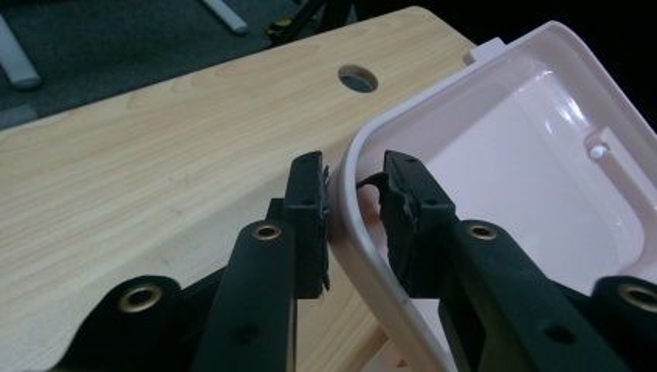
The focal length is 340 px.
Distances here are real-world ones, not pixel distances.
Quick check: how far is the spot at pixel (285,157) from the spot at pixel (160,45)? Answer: 48.0in.
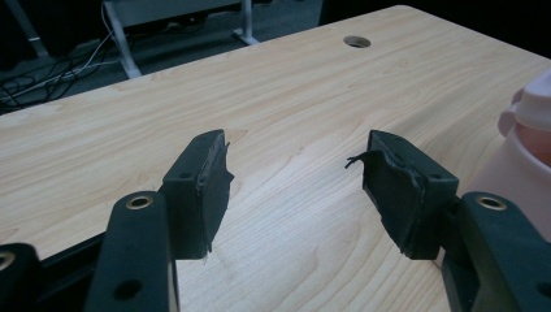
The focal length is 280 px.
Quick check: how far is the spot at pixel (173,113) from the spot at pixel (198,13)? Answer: 72.5in.
